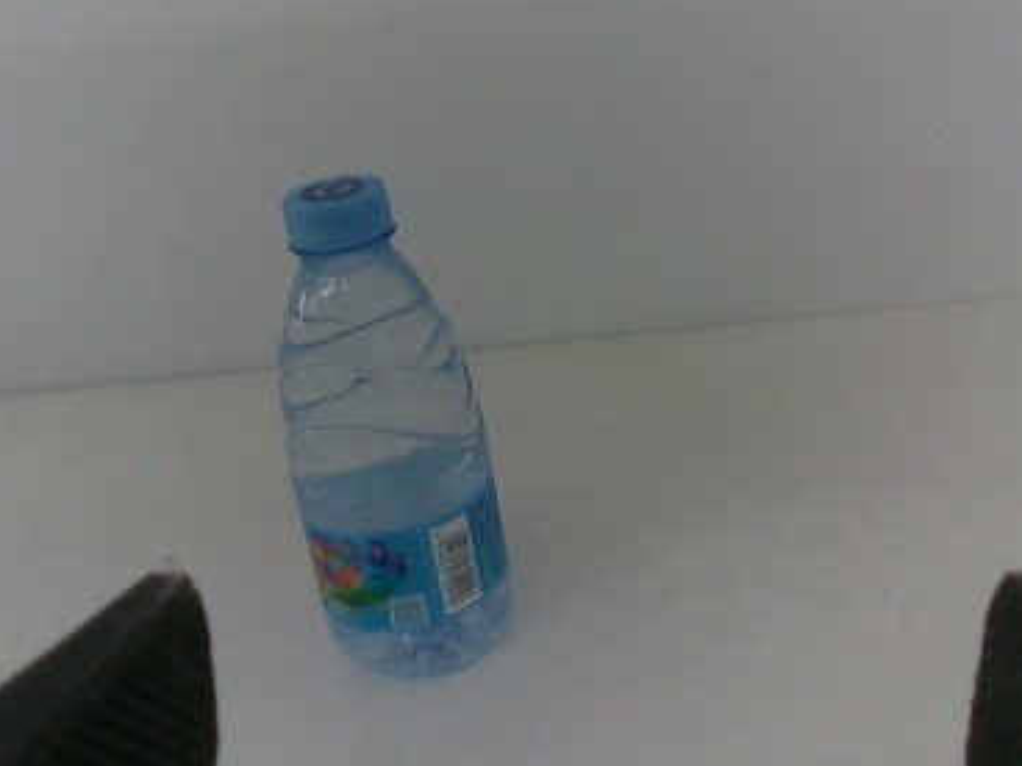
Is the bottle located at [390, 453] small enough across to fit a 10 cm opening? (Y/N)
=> Y.
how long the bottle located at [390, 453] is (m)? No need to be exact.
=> 0.17
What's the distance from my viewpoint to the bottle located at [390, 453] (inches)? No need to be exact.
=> 15
